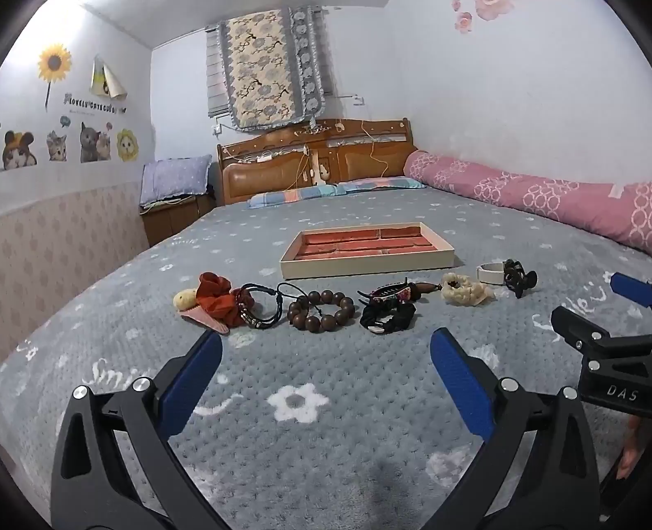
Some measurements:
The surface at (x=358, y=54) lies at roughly 1.82 metres from the camera.
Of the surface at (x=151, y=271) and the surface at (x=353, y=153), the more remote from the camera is the surface at (x=353, y=153).
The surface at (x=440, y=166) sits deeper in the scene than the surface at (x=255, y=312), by 1.21 metres.
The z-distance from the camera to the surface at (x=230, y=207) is 1.80 metres.
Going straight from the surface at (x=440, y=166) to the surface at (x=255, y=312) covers 1.71 metres.
